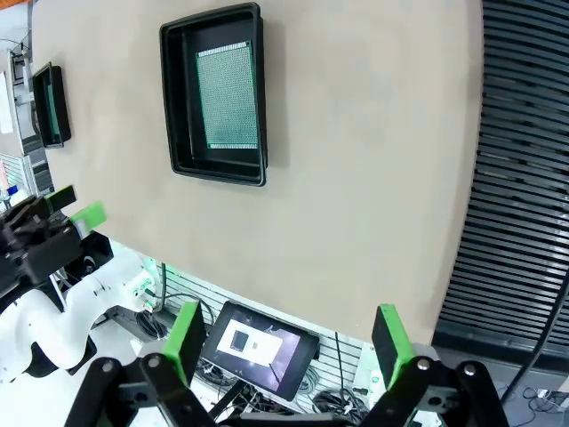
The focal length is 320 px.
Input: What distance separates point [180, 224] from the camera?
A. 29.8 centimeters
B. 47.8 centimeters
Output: B.
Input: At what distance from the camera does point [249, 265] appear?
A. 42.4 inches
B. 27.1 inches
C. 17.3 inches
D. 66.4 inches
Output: C.
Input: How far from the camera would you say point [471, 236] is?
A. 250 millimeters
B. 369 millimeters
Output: A.
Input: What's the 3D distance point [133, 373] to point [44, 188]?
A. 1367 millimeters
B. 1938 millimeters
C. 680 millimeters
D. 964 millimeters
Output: B.
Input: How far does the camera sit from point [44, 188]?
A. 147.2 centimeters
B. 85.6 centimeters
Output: A.
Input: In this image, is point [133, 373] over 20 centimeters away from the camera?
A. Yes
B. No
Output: B.
